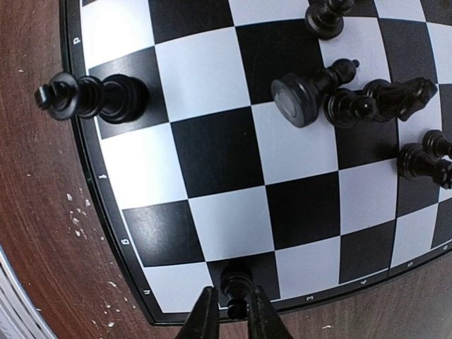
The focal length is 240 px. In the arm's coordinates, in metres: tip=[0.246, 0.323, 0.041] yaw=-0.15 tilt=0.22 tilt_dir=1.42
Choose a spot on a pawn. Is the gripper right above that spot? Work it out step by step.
Pawn: at (414, 164)
Going straight down, the gripper lands at: (233, 296)
Gap right in the image ~ 0.080 m
Gap up in the image ~ 0.056 m
Image right, in the arm's axes = (cos(yaw), sin(yaw)) = (cos(-0.15), sin(-0.15)) = (0.989, -0.149)
Image up, in the arm's axes = (-sin(yaw), cos(yaw)) = (0.149, 0.989)
Move = gap right * image right + gap up * image up = 0.080 * (0.989, -0.149) + 0.056 * (0.149, 0.989) = (0.087, 0.043) m
Target = tip + move = (0.246, 0.323) + (0.087, 0.043) = (0.333, 0.366) m
Length of the move = sqrt(0.087**2 + 0.043**2) = 0.097 m
Lined up (within 0.02 m)? 0.097 >= 0.02, so no
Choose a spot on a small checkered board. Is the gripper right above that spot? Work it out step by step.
Small checkered board: at (205, 183)
Going straight down, the gripper lands at: (233, 296)
Gap right in the image ~ -0.010 m
Gap up in the image ~ 0.047 m
Image right, in the arm's axes = (cos(yaw), sin(yaw)) = (cos(-0.15), sin(-0.15)) = (0.989, -0.149)
Image up, in the arm's axes = (-sin(yaw), cos(yaw)) = (0.149, 0.989)
Move = gap right * image right + gap up * image up = -0.010 * (0.989, -0.149) + 0.047 * (0.149, 0.989) = (-0.003, 0.048) m
Target = tip + move = (0.246, 0.323) + (-0.003, 0.048) = (0.243, 0.371) m
Length of the move = sqrt((-0.003)**2 + 0.048**2) = 0.048 m
Lined up (within 0.02 m)? 0.048 >= 0.02, so no
